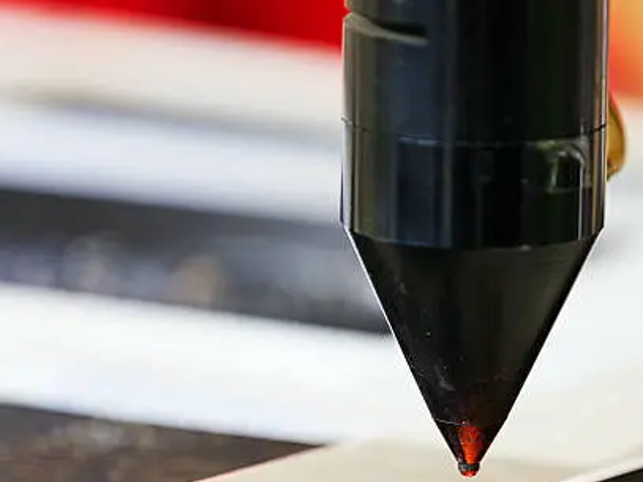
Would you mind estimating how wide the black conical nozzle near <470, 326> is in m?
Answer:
0.029 metres or so.
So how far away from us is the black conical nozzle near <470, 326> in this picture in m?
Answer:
About 0.415 metres.
